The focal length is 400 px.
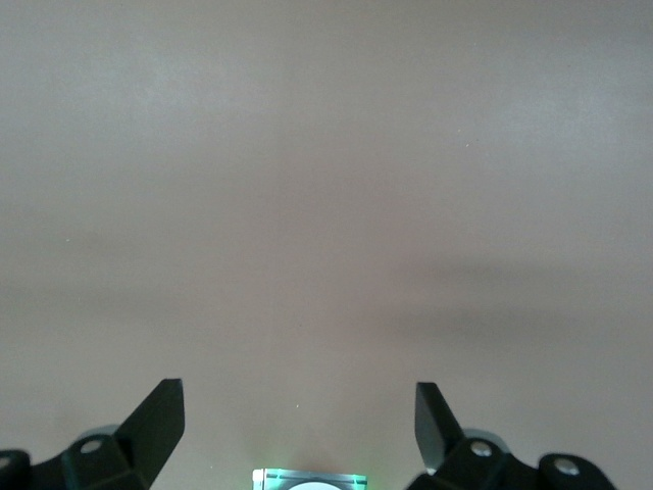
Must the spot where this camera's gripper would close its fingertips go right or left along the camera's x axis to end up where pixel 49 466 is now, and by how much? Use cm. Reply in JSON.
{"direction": "left", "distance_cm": 6.3}

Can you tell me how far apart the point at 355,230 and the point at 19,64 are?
51.6 cm

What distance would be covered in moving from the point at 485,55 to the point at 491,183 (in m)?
0.172

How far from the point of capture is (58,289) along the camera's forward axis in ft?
1.982

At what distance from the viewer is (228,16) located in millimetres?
521

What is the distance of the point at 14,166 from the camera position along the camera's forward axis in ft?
1.857

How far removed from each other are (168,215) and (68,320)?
23.9 cm

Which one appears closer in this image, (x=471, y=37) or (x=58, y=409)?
(x=471, y=37)

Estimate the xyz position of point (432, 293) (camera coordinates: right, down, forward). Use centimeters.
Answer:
(15.6, 7.1, 59.7)

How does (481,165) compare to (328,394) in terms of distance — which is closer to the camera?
(481,165)

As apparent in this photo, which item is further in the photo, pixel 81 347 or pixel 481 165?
pixel 81 347

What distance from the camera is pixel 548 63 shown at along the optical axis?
528 mm

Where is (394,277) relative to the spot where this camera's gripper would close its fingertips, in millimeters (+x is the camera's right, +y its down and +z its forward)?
(109, -14, 429)

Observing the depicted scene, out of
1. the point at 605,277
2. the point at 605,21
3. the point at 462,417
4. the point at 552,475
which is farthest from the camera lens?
the point at 462,417

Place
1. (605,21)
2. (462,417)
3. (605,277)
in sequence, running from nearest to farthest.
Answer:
(605,21) < (605,277) < (462,417)

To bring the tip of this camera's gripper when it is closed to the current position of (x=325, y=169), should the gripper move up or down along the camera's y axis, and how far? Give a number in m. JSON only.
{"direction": "up", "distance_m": 0.168}

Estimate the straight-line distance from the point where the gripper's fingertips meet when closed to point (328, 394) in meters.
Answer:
0.504

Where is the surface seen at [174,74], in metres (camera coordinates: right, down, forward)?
(-0.211, -0.236, 0.537)

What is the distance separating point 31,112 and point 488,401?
0.808 meters

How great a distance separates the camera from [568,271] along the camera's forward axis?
0.587 m

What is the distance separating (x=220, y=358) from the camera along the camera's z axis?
0.624 metres

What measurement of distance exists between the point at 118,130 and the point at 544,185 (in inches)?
24.01

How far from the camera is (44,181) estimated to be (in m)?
0.570

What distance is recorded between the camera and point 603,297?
594mm

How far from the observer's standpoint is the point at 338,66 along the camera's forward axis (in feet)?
1.747

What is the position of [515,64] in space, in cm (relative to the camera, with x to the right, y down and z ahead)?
(25.2, -24.6, 52.9)

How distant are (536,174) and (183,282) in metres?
0.542
